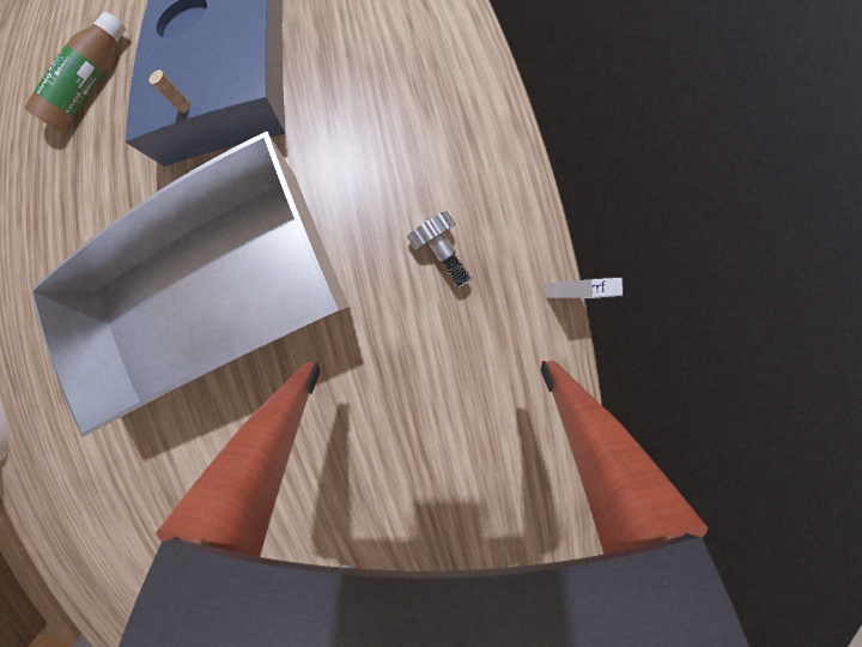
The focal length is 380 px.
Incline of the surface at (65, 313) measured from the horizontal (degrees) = 90
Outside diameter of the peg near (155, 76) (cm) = 0.8
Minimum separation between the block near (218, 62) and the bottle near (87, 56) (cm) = 4.1
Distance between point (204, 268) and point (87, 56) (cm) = 21.1
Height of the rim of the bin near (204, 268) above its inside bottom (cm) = 6.9
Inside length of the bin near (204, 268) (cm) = 16.9
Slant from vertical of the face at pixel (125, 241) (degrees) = 0
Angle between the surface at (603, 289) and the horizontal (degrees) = 1
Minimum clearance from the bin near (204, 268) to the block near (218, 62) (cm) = 3.2
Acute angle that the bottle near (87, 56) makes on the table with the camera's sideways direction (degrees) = 57
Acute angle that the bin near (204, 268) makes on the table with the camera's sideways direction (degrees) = 23
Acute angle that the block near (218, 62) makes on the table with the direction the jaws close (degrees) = 81
